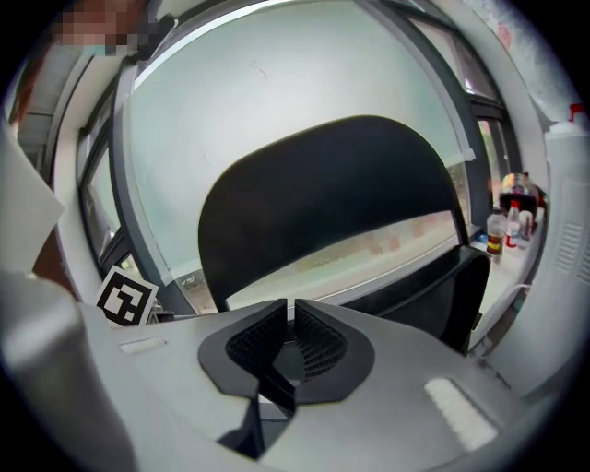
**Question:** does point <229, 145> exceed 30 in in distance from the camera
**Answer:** Nope.

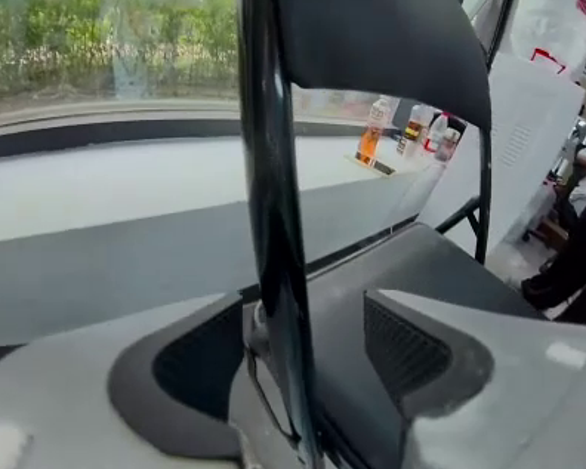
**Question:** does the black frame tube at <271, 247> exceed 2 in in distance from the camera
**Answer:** Yep.

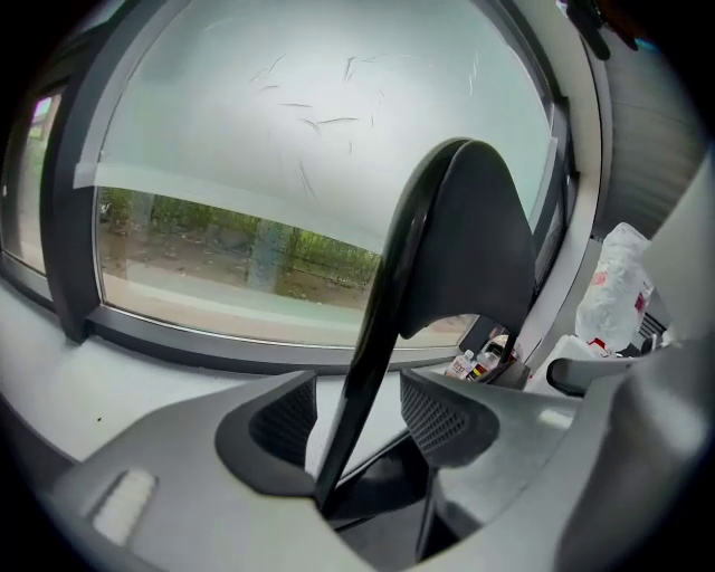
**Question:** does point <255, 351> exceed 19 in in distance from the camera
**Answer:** Nope.

